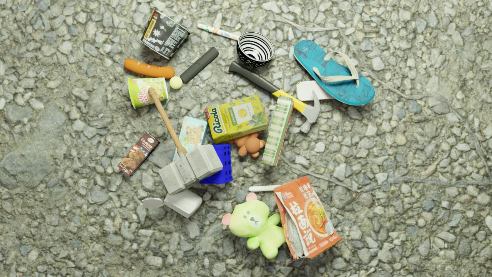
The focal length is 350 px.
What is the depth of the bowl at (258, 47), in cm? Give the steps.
Opposite edges: (236, 49), (274, 49)
Actual size across the line of sight ~ 12.0 cm
Size in pixels = 274 - 236 = 38 px
Distance from the camera = focal length * actual size / size in pixels = 350 * 12.0 / 38 = 110.5 cm
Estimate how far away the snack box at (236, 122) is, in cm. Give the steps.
Opposite edges: (209, 125), (264, 110)
Actual size across the line of sight ~ 18.0 cm
Size in pixels = sqrt((264 - 209)**2 + (125 - 110)**2) = 57 px
Distance from the camera = focal length * actual size / size in pixels = 350 * 18.0 / 57 = 110.5 cm
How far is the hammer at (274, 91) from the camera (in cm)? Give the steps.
Opposite edges: (232, 62), (310, 126)
Actual size across the line of sight ~ 32.0 cm
Size in pixels = sqrt((310 - 232)**2 + (126 - 62)**2) = 101 px
Distance from the camera = focal length * actual size / size in pixels = 350 * 32.0 / 101 = 110.9 cm
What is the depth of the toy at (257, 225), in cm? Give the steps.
Opposite edges: (225, 213), (273, 258)
Actual size across the line of sight ~ 20.1 cm
Size in pixels = sqrt((273 - 225)**2 + (258 - 213)**2) = 66 px
Distance from the camera = focal length * actual size / size in pixels = 350 * 20.1 / 66 = 106.6 cm
